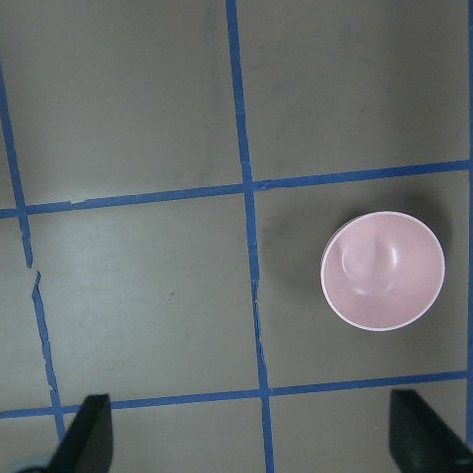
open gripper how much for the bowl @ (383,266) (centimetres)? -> 11.8 cm wide.
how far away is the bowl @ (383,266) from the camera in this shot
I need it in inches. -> I'd estimate 19.4 in.
